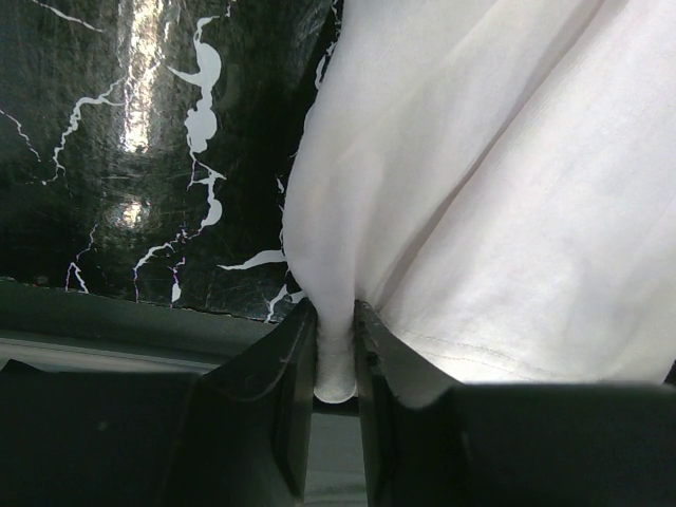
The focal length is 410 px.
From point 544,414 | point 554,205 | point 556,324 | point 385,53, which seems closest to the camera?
point 544,414

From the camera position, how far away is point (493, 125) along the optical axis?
125 millimetres

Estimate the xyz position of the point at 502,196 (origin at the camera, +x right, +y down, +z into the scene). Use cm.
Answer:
(5.3, -2.0, 13.3)

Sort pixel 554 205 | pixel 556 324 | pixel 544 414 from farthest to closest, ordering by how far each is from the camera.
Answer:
pixel 556 324 > pixel 554 205 > pixel 544 414

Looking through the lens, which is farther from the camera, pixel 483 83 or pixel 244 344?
pixel 244 344

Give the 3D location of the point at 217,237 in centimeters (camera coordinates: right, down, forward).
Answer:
(-3.9, -0.7, 13.2)

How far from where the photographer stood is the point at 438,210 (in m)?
0.134

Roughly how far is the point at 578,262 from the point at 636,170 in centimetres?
3.6

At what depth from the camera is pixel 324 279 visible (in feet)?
0.428

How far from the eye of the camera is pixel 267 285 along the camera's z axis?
0.145 meters

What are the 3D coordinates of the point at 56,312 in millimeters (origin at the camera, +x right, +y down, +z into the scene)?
(-99, 19, 142)

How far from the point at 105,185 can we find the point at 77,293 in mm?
40

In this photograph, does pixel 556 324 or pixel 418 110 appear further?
pixel 556 324

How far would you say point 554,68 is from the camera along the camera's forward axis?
11.9cm

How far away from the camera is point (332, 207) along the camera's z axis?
12.4 cm

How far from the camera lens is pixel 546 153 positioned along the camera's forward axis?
129mm

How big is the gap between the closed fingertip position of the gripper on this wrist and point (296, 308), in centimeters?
2.1

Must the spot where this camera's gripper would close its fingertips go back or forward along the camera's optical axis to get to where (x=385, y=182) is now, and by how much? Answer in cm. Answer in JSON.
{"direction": "back", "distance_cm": 2.3}

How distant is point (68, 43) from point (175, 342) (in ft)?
0.331

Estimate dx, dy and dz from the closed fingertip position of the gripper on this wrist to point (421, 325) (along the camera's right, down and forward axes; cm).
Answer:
(3.2, 0.6, 0.0)

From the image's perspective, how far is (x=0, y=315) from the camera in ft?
0.462

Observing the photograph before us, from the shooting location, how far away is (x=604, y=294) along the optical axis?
160 mm

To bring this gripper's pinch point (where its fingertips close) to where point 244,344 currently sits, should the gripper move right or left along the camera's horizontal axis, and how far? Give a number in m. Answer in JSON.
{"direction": "left", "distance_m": 0.034}

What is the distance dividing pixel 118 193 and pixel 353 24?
0.267ft

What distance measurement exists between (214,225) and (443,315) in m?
0.085
